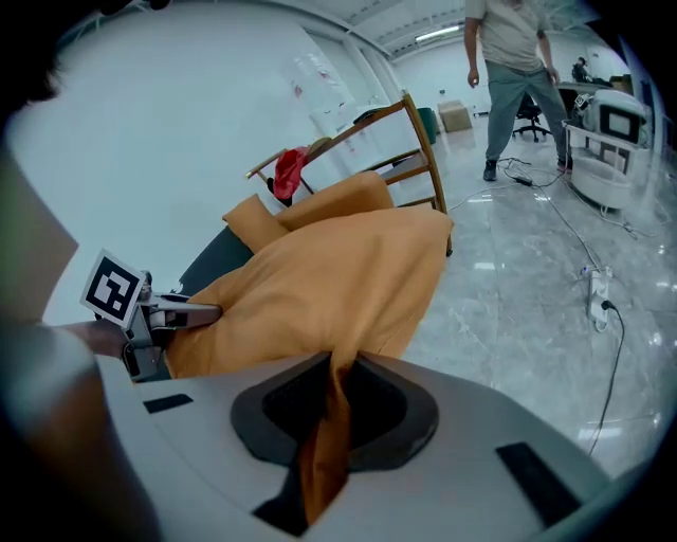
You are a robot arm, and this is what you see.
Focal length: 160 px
Looking through the camera, pixel column 421, row 391 is about fifty-four millimetres away.
Looking through the camera, pixel column 200, row 212 is about five hundred sixty millimetres away.
Looking through the camera, pixel column 424, row 375 is about sixty-seven millimetres away.
